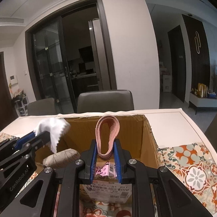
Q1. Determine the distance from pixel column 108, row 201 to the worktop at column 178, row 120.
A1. Just about 0.45 meters.

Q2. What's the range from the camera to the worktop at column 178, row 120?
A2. Its depth is about 0.41 meters.

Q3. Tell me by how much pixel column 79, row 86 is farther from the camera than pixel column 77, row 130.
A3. It's 3.12 meters farther away.

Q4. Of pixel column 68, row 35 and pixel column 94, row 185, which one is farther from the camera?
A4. The more distant is pixel column 68, row 35.

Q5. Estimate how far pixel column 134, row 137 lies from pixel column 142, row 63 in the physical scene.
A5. Roughly 1.17 meters in a straight line.

